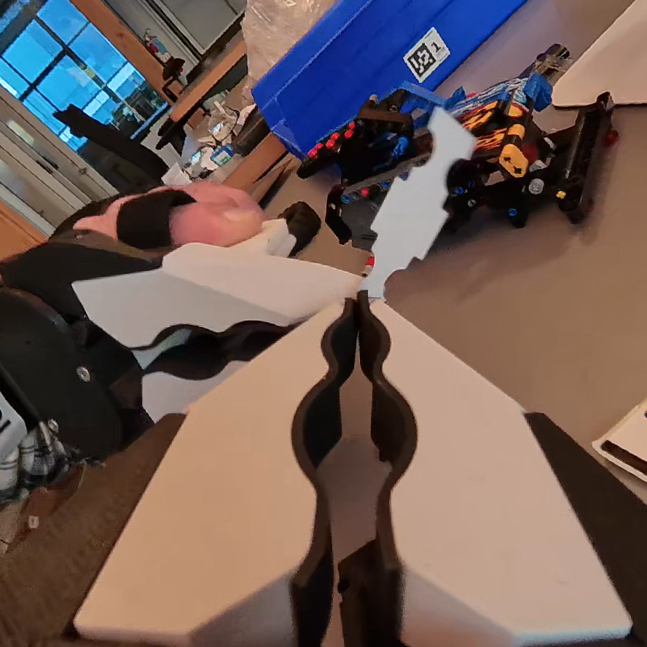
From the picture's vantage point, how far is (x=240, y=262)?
0.561 ft

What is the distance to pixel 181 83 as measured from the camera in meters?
2.830

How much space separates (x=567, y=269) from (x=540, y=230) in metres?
0.044

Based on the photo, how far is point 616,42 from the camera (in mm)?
390

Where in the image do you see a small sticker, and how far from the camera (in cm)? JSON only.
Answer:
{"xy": [420, 205], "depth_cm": 14.9}

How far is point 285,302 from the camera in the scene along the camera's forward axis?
0.164 meters

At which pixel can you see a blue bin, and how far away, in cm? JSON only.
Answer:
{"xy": [398, 38], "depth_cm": 56.7}

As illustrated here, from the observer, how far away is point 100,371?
0.699 ft

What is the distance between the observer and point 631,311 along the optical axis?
234mm

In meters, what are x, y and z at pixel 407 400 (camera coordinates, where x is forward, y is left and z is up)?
(0.098, -0.014, -0.013)

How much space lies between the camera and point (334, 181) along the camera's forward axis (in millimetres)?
631

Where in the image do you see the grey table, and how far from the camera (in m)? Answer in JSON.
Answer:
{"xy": [602, 303], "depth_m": 0.247}

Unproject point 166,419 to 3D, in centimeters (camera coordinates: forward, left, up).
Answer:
(9.5, 2.5, -1.6)

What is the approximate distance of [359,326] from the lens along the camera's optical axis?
0.131m
